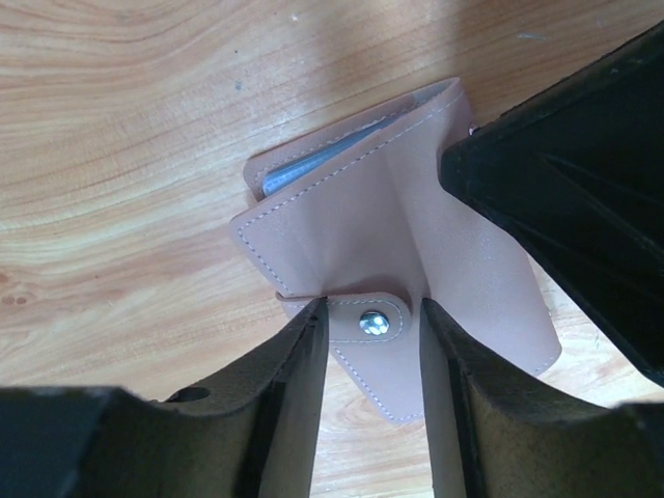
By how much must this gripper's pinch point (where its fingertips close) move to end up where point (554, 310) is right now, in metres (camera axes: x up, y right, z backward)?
(-0.005, 0.071, -0.015)

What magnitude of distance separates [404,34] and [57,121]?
0.360ft

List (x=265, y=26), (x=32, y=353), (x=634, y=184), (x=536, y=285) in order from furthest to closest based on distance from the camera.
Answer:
(x=32, y=353) → (x=536, y=285) → (x=265, y=26) → (x=634, y=184)

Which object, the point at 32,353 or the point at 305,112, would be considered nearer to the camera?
the point at 305,112

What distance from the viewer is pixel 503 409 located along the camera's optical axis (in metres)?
0.06

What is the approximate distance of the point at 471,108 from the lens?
0.429 ft

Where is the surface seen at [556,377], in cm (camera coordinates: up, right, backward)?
(-5.4, 9.5, -17.9)

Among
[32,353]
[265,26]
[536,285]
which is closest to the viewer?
[265,26]

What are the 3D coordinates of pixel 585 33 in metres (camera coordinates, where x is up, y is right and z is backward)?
(0.060, 0.070, -0.117)

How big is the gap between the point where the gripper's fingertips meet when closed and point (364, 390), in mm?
44

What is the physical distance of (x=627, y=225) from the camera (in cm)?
7.7

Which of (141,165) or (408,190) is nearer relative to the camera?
(408,190)

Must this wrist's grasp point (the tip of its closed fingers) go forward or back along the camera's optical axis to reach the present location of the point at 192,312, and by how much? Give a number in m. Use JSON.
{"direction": "forward", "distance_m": 0.033}

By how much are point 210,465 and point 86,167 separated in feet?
0.43

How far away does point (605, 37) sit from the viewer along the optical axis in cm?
11.7

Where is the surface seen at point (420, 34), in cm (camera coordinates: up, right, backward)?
(6.0, 2.5, -12.3)

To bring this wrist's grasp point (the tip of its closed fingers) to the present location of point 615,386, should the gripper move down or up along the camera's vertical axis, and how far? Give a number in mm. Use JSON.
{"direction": "down", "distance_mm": 40}

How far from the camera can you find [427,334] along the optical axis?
12.3cm

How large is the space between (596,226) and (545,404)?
41mm

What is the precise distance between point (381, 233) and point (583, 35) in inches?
3.15

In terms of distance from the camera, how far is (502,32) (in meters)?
0.12

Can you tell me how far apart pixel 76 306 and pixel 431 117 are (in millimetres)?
154

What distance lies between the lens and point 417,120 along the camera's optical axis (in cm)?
12.2

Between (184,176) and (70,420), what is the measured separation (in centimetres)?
12.8

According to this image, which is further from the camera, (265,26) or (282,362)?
(265,26)

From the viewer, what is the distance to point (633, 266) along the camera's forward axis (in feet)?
0.27

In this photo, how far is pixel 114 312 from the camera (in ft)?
0.61
